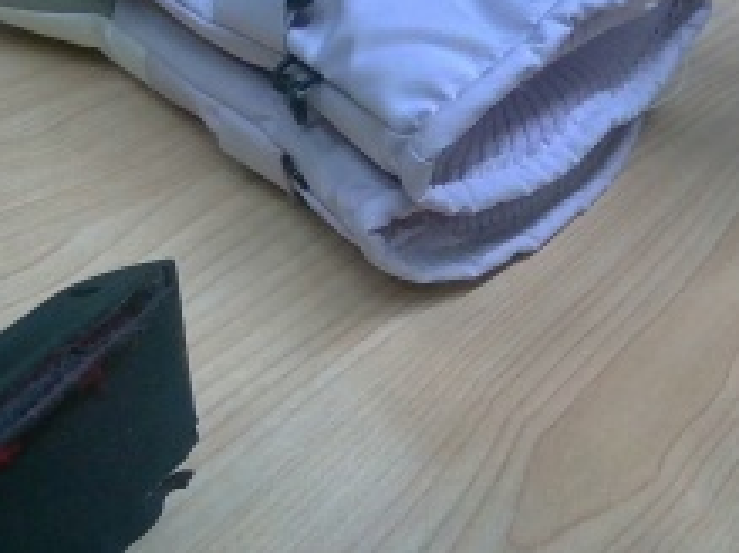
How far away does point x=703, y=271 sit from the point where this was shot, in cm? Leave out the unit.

18.2

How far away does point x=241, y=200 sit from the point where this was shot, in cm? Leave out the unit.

20.3

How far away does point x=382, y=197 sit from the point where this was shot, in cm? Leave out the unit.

15.4

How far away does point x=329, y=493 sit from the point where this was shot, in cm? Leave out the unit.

13.8

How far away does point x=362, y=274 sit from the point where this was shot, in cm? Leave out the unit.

18.2

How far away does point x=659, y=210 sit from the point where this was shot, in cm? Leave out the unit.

20.0

